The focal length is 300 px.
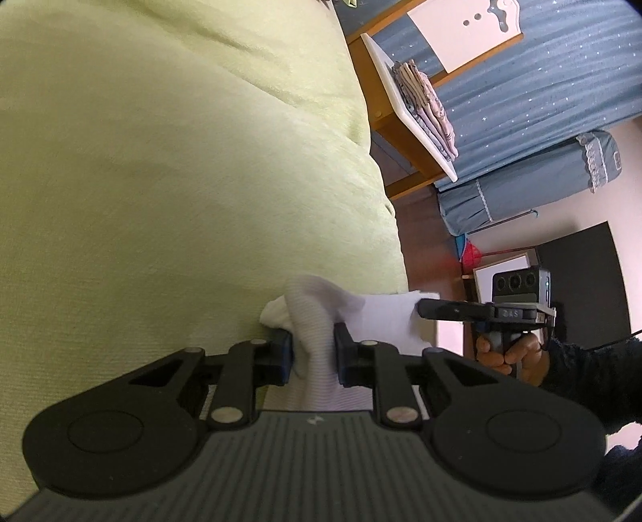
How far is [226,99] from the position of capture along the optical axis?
18.4 cm

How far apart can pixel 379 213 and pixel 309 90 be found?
0.502 feet

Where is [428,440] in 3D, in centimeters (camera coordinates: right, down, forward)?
(2.4, 3.9, 5.0)

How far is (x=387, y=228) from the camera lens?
306 millimetres

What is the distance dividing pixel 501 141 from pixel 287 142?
2.177 m

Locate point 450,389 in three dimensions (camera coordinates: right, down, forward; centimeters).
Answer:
(3.4, 3.4, 6.5)

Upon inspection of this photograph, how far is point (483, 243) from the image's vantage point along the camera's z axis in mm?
2146

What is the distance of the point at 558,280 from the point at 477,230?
2.600ft

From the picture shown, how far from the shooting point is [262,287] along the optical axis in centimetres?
16.2

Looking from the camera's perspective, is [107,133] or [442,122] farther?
[442,122]

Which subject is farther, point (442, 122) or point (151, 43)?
point (442, 122)

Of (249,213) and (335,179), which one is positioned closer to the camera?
(249,213)

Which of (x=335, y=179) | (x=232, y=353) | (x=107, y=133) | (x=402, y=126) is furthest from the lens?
(x=402, y=126)

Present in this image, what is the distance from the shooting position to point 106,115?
0.369 feet

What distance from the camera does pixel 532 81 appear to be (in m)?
1.214

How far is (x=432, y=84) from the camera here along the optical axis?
3.085 ft

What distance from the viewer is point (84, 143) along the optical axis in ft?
0.331

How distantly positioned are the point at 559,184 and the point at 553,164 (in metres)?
0.165

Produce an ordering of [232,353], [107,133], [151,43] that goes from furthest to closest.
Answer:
[151,43], [107,133], [232,353]

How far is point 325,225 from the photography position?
0.222 metres

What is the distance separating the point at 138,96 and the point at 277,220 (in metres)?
0.117

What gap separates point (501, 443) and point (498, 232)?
2470 mm

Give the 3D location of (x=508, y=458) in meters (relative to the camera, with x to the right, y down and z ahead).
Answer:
(0.038, 0.040, 0.039)
